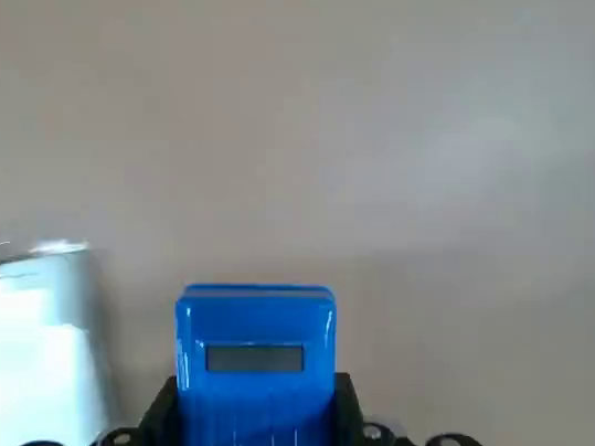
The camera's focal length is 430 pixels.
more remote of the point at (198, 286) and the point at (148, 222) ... The point at (148, 222).
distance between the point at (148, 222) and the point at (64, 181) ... 59 mm.
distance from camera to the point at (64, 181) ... 258 mm.
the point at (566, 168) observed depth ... 236 mm.
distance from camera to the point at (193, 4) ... 253 mm.
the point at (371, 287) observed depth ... 243 mm.
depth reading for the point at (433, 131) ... 241 mm.
